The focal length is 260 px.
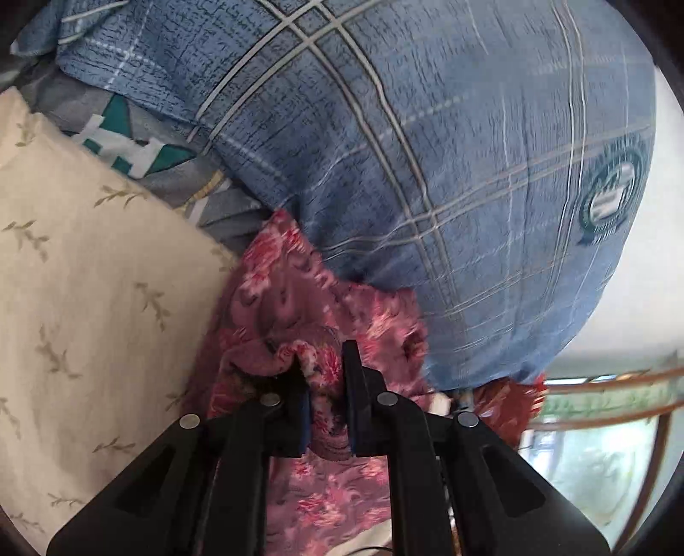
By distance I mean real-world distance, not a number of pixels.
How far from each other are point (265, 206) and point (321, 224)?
0.040 m

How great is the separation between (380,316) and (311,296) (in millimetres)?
92

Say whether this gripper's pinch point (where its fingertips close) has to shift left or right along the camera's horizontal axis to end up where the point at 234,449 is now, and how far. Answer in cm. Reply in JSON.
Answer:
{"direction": "left", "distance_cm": 2.4}

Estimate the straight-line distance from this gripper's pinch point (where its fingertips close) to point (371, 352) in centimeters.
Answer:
10.8

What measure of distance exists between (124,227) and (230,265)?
64 mm

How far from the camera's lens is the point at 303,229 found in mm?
177

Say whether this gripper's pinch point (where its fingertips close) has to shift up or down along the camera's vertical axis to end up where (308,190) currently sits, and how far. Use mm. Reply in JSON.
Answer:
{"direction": "up", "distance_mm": 90}

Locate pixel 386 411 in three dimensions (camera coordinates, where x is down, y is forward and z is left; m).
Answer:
(0.039, 0.072, -0.016)

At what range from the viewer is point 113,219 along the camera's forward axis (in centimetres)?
8.4

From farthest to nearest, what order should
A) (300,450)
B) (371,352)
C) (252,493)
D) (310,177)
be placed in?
1. (371,352)
2. (310,177)
3. (300,450)
4. (252,493)

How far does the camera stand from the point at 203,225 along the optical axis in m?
0.127

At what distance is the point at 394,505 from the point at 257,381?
0.068 m

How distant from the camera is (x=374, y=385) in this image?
91 mm

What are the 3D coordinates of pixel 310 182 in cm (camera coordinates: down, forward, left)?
(-5.9, 14.9, 1.4)

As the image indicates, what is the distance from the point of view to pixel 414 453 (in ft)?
0.172

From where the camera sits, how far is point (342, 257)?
0.205 metres

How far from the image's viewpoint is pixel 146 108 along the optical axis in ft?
0.295

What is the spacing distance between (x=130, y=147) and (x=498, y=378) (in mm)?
861

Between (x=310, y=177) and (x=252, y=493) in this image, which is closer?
(x=252, y=493)

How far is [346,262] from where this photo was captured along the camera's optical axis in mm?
211

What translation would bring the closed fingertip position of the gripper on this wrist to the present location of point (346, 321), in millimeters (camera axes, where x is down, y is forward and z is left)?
(-5, 68, -10)

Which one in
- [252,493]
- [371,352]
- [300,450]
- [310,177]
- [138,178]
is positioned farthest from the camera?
[371,352]

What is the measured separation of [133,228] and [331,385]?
0.358ft

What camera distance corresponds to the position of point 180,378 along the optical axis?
0.110 meters

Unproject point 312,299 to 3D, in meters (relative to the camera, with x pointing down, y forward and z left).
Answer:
(0.011, 0.167, 0.013)

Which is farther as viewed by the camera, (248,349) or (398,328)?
(398,328)

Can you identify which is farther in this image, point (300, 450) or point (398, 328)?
point (398, 328)
